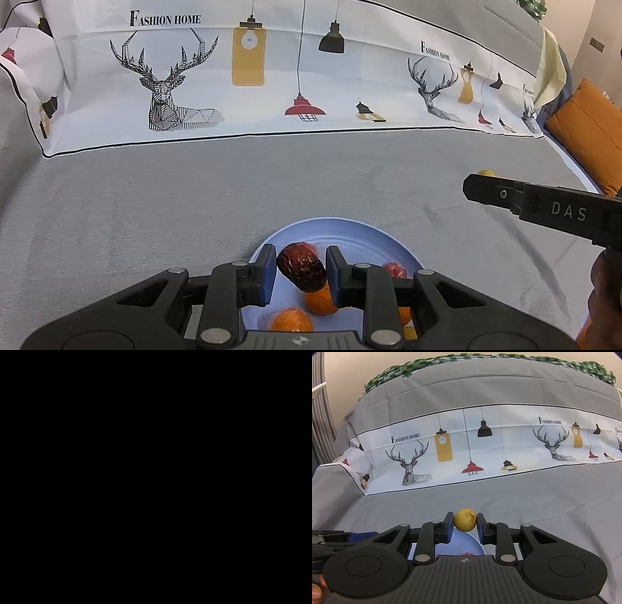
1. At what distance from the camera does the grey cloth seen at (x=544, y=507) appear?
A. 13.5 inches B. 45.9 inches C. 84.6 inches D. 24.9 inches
A
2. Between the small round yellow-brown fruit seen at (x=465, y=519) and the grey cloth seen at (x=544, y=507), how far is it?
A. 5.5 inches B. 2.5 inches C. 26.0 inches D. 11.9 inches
D
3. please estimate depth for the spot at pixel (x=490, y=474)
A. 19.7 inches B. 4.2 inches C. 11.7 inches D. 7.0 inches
A
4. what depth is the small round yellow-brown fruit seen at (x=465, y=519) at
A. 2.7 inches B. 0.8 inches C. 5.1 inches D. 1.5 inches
C
